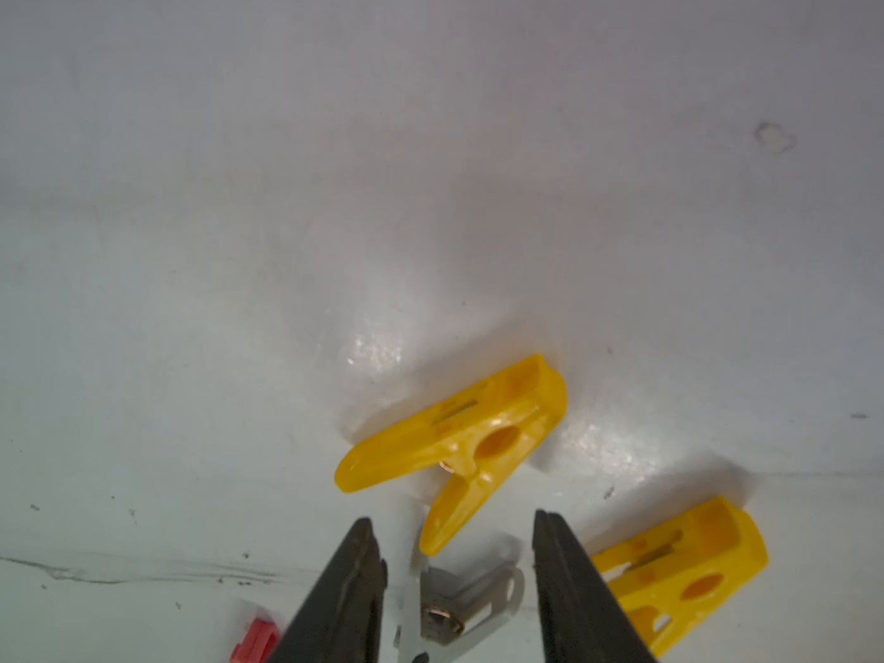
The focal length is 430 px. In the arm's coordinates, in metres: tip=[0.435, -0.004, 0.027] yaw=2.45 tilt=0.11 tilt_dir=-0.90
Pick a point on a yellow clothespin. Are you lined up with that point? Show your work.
Yellow clothespin: pixel (694, 560)
Going straight down, the gripper lands at: (443, 504)
Gap right in the image ≈ 0.056 m
Gap up in the image ≈ -0.007 m
Image right, in the arm's axes = (cos(yaw), sin(yaw)) = (cos(2.45), sin(2.45)) = (-0.770, 0.638)
Image up, in the arm's axes = (-sin(yaw), cos(yaw)) = (-0.638, -0.770)
Move = gap right * image right + gap up * image up = 0.056 * (-0.770, 0.638) + (-0.007) * (-0.638, -0.770) = (-0.039, 0.041) m
Goal = tip + move = (0.435, -0.004) + (-0.039, 0.041) = (0.396, 0.037) m
Distance to move = sqrt((-0.039)^2 + 0.041^2) = 0.057 m
Lined up (within 0.02 m)? 0.057 >= 0.02, so no
